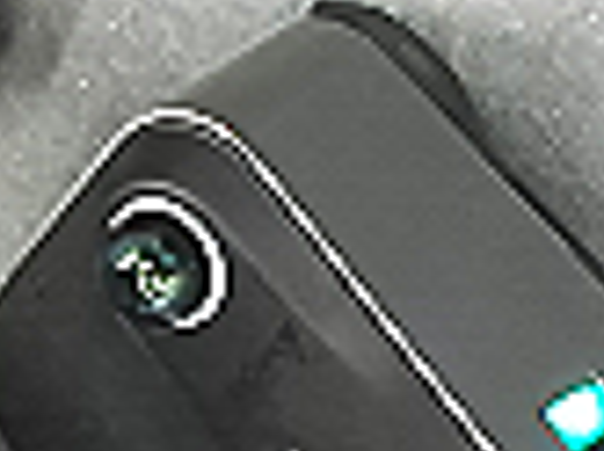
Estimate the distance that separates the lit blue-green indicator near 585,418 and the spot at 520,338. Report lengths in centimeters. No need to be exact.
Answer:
Straight line: 4 centimeters.
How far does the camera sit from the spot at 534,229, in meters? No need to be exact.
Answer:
0.29 meters, roughly.
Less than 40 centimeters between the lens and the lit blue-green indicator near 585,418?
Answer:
yes
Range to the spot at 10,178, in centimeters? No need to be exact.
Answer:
Roughly 72 centimeters from the viewpoint.
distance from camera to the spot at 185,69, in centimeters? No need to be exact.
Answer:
Looks like 57 centimeters.
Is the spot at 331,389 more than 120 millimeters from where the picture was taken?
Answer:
yes
